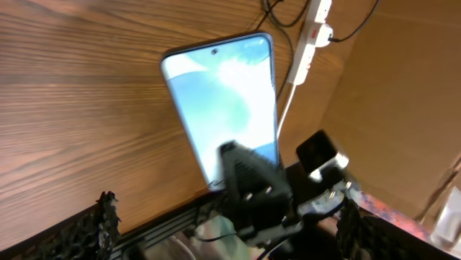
the move, not forward, that aims the claw at the phone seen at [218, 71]?
Move 0.8 centimetres left and 3.8 centimetres up to align with the phone.

Suppose you drive the end effector forward by 4 centimetres. Would you still come up short of the phone? Reply YES or NO.
YES

